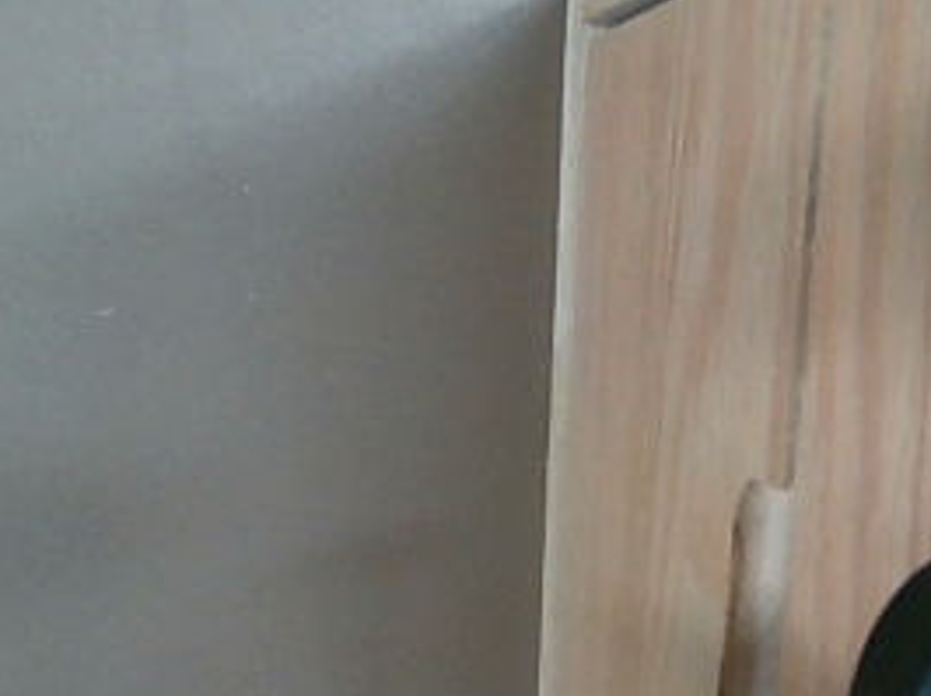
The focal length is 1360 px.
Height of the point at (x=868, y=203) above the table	7.1 inches
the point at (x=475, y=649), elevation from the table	0.0 inches
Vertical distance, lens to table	14.6 inches
